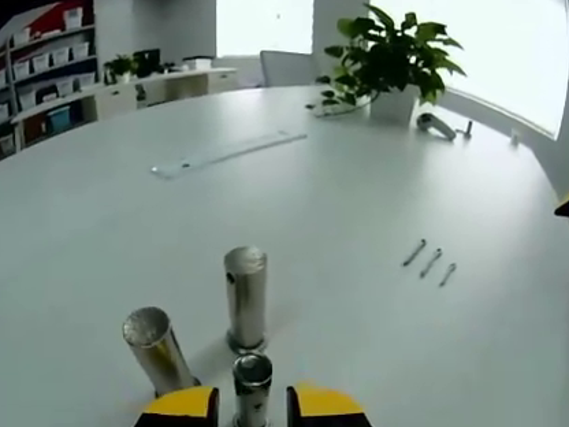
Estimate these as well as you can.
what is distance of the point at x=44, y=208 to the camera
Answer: 28.4 centimeters
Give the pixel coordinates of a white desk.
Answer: x=63, y=240
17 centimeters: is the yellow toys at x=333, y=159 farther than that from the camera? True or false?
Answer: I can't find the yellow toys in this picture.
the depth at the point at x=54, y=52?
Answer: 292.4 centimeters
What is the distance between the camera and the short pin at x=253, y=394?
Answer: 8.7 centimeters
